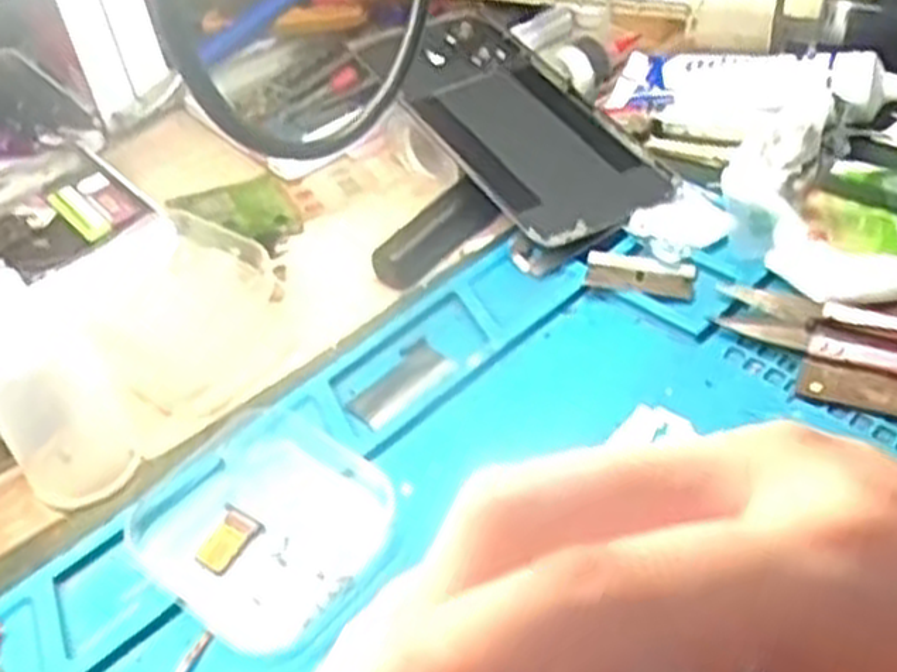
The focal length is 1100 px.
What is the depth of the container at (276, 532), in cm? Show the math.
Edges: (367, 460), (206, 632)
Actual span ≈ 7.0 cm
Apparent span = sqrt((367 - 206)^2 + (632 - 460)^2) = 236 px
Distance from the camera = focal length * actual span / apparent span = 1100 * 7.0 / 236 = 32.6 cm
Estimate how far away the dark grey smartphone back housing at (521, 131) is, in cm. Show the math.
Edges: (420, 45), (622, 227)
Actual span ≈ 11.4 cm
Apparent span = sqrt((622 - 420)^2 + (227 - 45)^2) = 272 px
Distance from the camera = focal length * actual span / apparent span = 1100 * 11.4 / 272 = 46.1 cm
